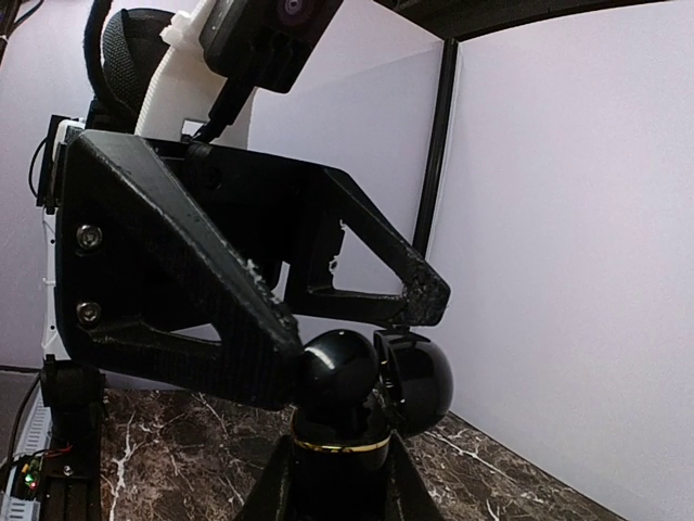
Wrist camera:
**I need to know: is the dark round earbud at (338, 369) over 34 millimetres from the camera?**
yes

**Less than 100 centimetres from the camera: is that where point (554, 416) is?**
yes

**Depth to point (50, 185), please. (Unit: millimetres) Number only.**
351

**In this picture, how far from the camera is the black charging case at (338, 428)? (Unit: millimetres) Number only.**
66

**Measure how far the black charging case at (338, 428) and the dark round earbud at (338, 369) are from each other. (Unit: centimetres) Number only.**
1.2

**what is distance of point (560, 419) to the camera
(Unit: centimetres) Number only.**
57.3

